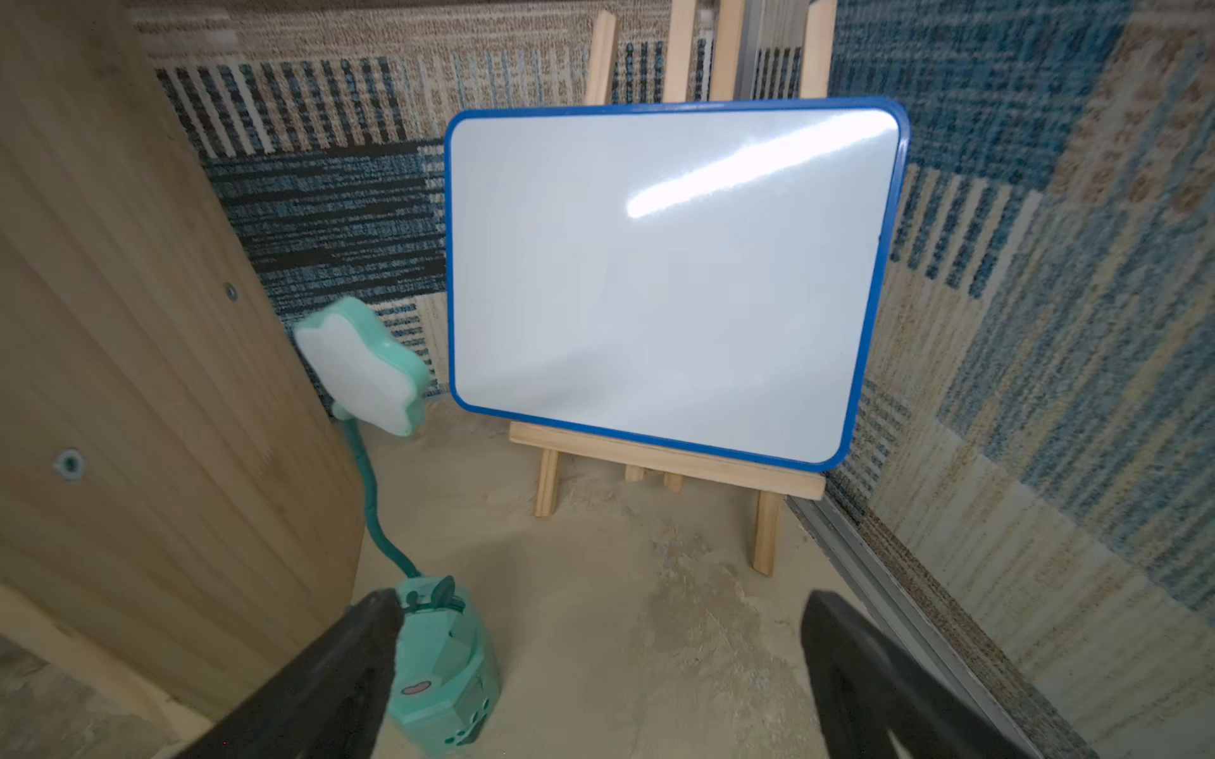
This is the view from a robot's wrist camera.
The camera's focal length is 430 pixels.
Roughly how long would you say the blue-framed whiteboard is? 30.0 centimeters
Nearer to camera: the wooden easel, or the teal toy at 373,375? The teal toy
How much distance separates the camera from the blue-framed whiteboard? 28.3 centimeters
